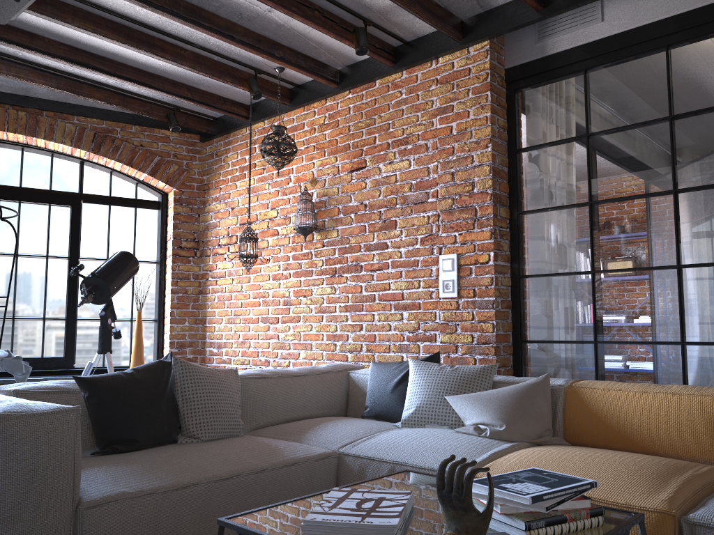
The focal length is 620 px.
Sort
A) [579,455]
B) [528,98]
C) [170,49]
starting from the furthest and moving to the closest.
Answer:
[170,49] → [528,98] → [579,455]

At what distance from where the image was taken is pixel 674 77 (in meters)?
3.10

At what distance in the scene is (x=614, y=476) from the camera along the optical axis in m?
2.03

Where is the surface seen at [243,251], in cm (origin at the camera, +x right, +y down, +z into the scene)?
(-83, -15, 452)

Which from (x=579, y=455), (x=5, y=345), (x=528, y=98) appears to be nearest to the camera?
(x=579, y=455)

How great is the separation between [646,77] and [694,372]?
1509 mm

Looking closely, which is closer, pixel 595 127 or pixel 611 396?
pixel 611 396

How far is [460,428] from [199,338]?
3238 mm

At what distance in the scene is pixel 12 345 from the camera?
16.2ft

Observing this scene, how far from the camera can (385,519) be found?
142 cm

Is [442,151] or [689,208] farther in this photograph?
[442,151]

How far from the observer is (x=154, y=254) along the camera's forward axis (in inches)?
1629

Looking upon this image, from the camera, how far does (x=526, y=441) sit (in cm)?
258

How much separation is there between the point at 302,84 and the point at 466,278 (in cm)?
206

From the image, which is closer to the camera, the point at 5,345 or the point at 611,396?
the point at 611,396

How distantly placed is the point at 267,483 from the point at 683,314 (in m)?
2.12

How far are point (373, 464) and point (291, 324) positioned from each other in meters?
2.21

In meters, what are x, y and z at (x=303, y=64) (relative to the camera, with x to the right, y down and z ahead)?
(-0.36, -1.38, 4.13)

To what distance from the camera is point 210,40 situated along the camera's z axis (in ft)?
13.0

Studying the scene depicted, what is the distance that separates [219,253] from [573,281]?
120 inches

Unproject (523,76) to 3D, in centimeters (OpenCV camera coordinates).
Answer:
(98, -115, 364)

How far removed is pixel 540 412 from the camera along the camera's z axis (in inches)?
106

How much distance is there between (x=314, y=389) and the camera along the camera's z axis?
3.48 m
